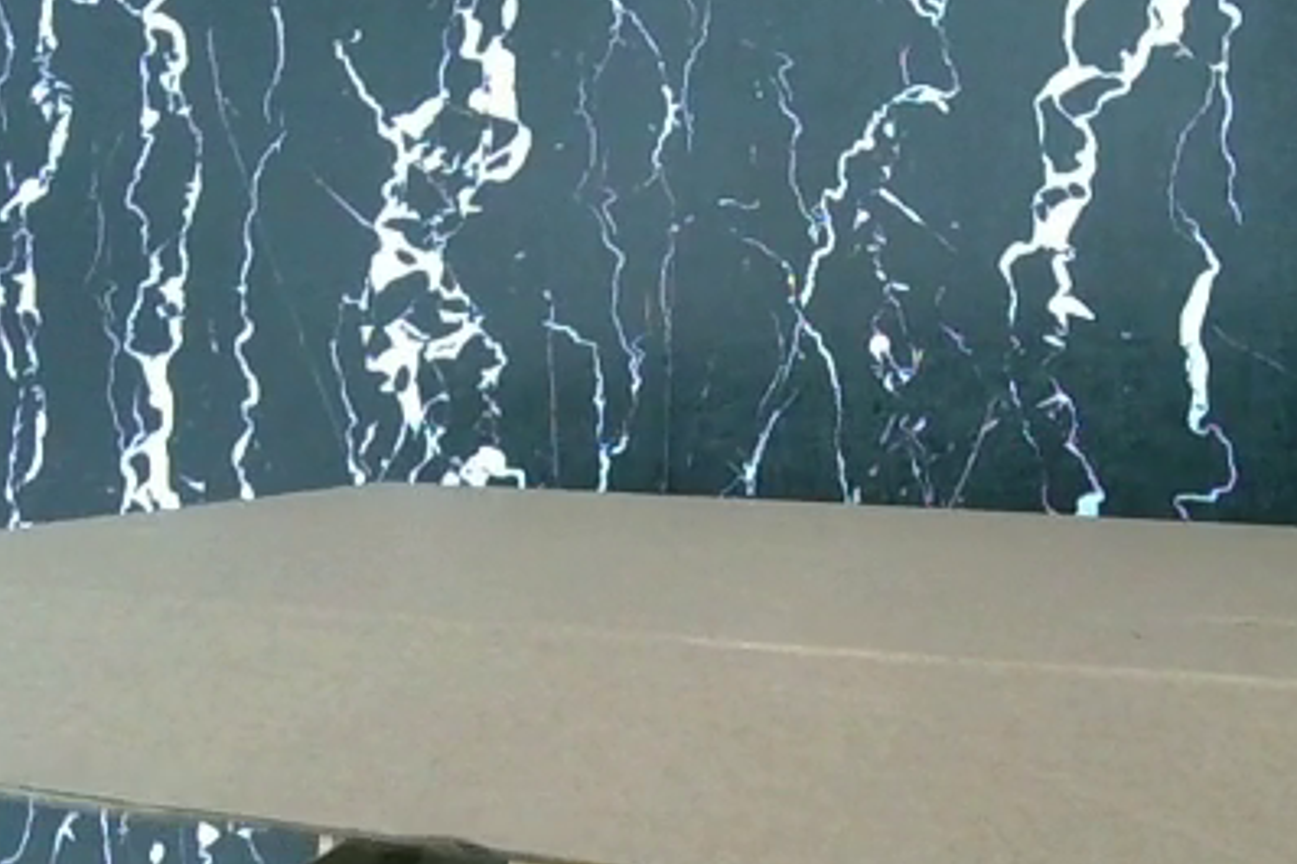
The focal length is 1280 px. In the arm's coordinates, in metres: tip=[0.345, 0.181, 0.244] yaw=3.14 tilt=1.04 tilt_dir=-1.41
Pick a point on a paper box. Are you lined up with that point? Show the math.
Paper box: pixel (982, 741)
Spot straight below the gripper: (773, 793)
Error right in the picture ≈ 0.027 m
Error up in the picture ≈ 0.004 m
Picture right, in the arm's axes = (cos(yaw), sin(yaw)) = (cos(3.14), sin(3.14)) = (-1.000, 0.002)
Picture up, in the arm's axes = (-sin(yaw), cos(yaw)) = (-0.002, -1.000)
Move = error right × picture right + error up × picture up = 0.027 × (-1.000, 0.002) + 0.004 × (-0.002, -1.000) = (-0.027, -0.004) m
New position = tip + move = (0.345, 0.181) + (-0.027, -0.004) = (0.318, 0.177) m
Distance to move = √((-0.027)² + (-0.004)²) = 0.027 m
Lined up (within 0.02 m)? 0.027 ≥ 0.02, so no
